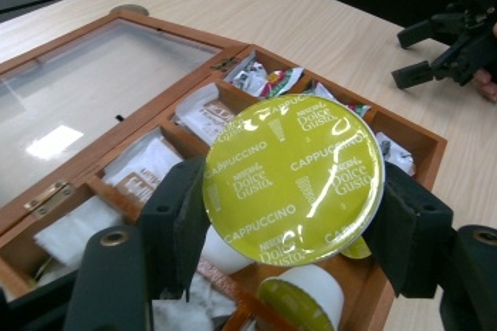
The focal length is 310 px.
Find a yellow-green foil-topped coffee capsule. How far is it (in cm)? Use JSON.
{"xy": [293, 182], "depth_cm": 8.5}
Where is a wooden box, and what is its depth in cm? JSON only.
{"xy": [115, 97], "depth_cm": 30.5}
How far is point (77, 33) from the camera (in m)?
0.34
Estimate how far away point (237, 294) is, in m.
0.16
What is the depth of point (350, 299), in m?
0.21
